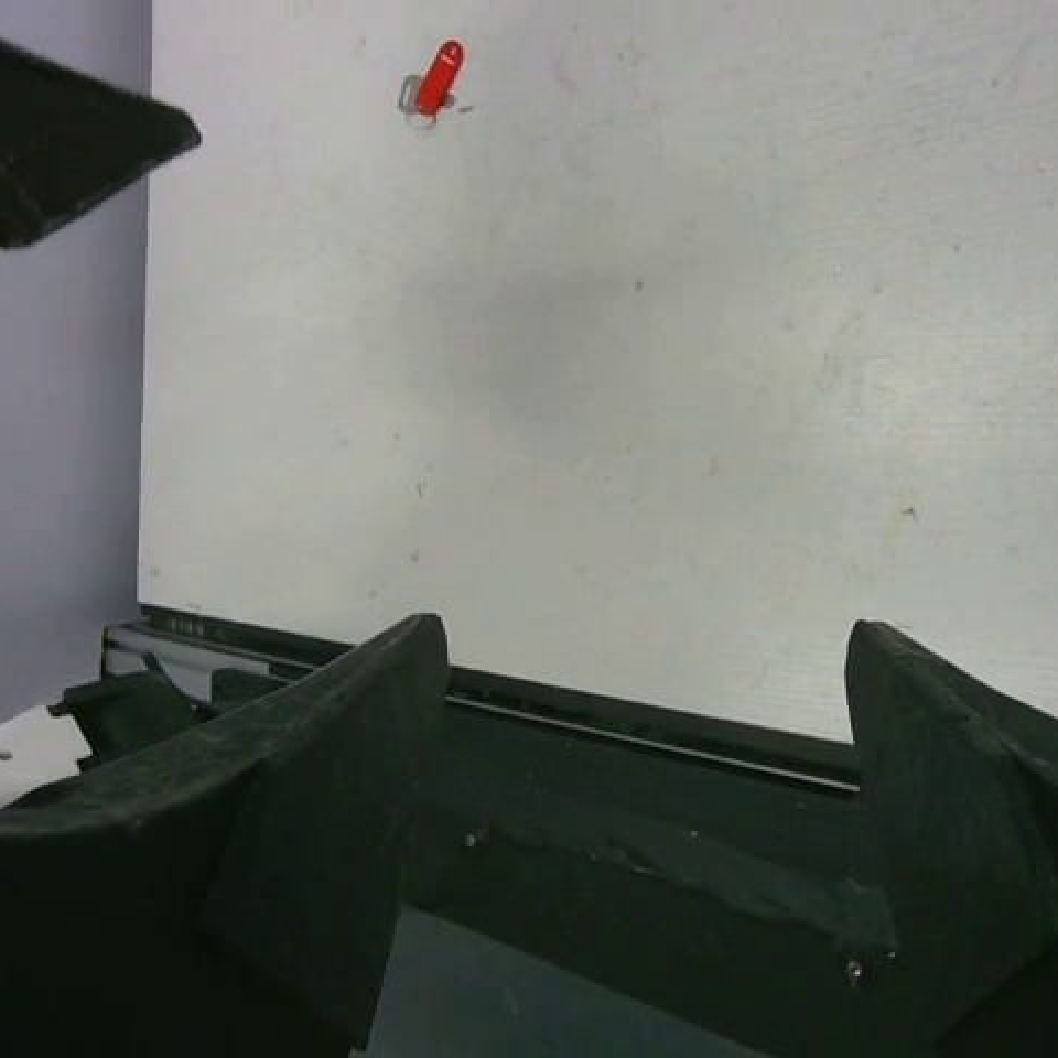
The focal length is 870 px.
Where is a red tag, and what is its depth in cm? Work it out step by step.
Location: (433, 93)
Endpoints: (426, 116), (458, 43)
Apparent size = √((458 - 426)² + (116 - 43)²) = 80 px
Actual size ≈ 4.7 cm
Distance = focal length × actual size / apparent size = 870 × 4.7 / 80 = 51.1 cm
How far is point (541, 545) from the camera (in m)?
0.498
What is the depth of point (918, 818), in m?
0.109
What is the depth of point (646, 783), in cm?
45.9
